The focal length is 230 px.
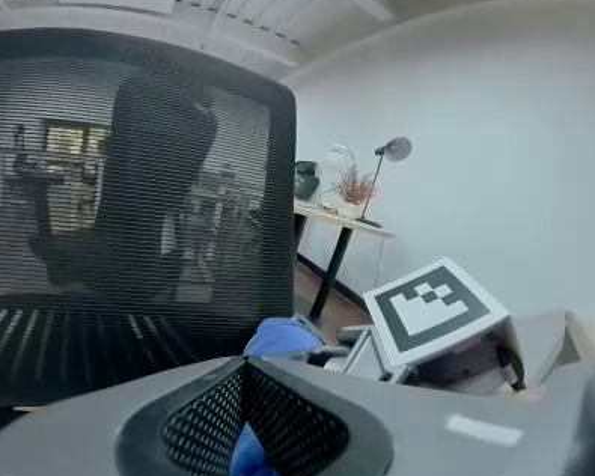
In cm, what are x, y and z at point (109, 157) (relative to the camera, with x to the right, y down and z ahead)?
(-18.1, -8.5, 17.0)

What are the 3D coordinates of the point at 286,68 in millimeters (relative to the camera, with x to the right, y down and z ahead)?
(-46, -2932, 3499)

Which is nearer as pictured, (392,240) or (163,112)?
(163,112)

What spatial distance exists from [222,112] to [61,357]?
34.3cm

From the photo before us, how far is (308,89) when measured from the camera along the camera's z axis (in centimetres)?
302.1

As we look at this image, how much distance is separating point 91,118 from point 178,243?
0.545 feet

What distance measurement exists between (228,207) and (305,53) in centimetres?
381.9

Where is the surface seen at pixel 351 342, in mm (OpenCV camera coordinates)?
(36, 65, 139)

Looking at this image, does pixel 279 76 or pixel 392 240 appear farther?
pixel 279 76

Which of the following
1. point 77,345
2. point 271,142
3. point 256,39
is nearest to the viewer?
point 77,345

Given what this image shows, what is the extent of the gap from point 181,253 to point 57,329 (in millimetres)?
156

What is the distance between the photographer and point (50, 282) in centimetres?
13.1

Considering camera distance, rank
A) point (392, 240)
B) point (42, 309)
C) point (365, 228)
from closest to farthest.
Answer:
1. point (42, 309)
2. point (365, 228)
3. point (392, 240)

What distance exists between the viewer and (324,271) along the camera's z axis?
2.490 m

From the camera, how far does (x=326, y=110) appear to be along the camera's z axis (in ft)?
8.830

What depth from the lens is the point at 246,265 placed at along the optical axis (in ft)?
0.832

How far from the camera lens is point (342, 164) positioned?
1389 millimetres

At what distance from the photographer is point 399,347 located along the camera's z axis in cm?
10.9

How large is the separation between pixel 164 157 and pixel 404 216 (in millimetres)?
1909

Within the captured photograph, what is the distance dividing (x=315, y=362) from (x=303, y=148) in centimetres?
315.4

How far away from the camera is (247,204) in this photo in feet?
0.854

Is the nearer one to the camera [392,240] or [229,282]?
[229,282]

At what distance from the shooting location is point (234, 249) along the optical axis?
0.247 meters
